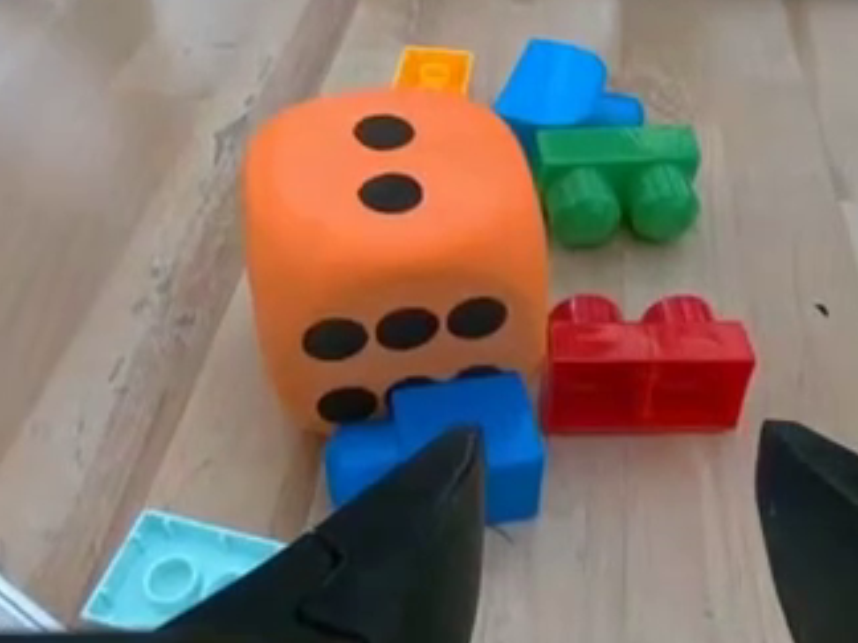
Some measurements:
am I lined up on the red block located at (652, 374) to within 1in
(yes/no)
no

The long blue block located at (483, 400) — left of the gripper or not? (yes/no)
yes

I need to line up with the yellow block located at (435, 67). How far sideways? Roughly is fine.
left by 2in

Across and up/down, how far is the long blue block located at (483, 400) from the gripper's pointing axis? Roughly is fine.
left by 1in, down by 2in

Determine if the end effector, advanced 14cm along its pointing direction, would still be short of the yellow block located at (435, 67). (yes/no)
yes

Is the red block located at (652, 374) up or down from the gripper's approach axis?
down

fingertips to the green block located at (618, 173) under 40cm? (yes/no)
yes

